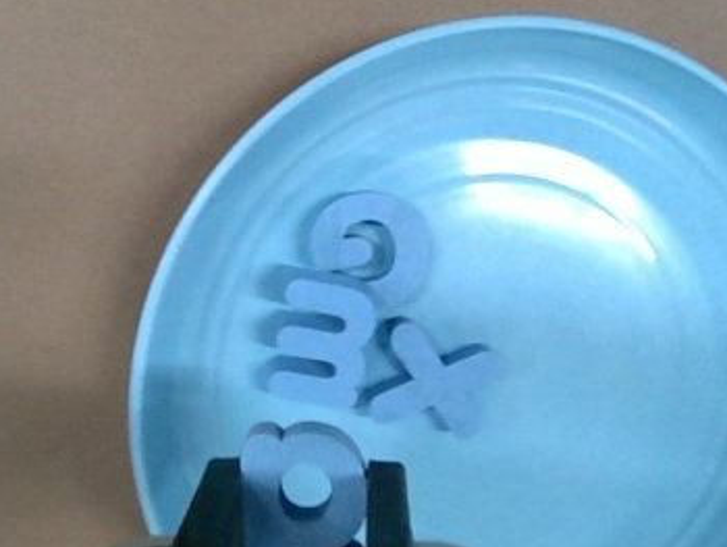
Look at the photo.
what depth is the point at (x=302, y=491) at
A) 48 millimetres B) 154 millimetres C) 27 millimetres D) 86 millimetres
B)
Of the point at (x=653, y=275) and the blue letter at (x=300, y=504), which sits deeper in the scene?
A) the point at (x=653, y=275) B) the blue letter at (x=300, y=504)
A)
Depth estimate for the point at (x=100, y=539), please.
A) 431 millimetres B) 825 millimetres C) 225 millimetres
C)
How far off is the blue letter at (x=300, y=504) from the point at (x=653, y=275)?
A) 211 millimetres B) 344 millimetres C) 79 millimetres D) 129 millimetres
D)
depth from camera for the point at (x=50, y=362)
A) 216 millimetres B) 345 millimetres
A)
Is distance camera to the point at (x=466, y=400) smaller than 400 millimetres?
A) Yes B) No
A)
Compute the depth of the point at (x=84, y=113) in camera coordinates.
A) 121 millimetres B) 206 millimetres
B)
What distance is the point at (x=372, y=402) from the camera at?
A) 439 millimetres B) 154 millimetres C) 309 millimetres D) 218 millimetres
D)
